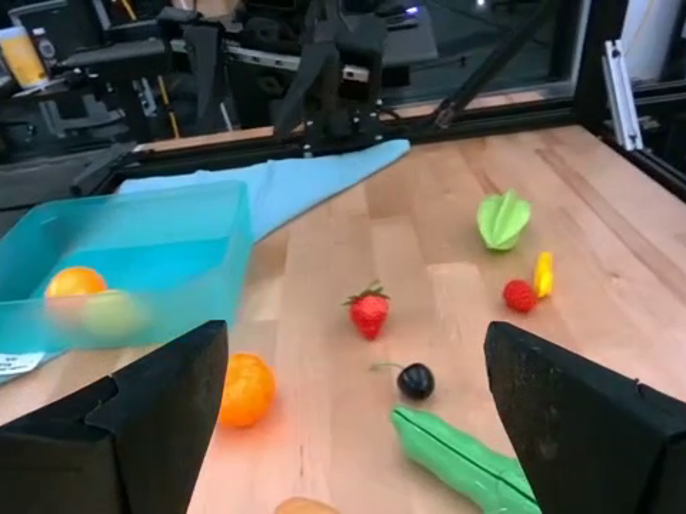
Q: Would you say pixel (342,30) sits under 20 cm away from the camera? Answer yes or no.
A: no
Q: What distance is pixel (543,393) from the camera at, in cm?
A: 8.5
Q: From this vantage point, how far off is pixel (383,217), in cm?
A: 53.5
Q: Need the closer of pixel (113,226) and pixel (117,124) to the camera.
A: pixel (113,226)
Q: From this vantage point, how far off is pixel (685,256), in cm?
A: 42.4
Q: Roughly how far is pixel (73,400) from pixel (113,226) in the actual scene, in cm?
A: 51.8
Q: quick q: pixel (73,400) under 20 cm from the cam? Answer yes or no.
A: yes
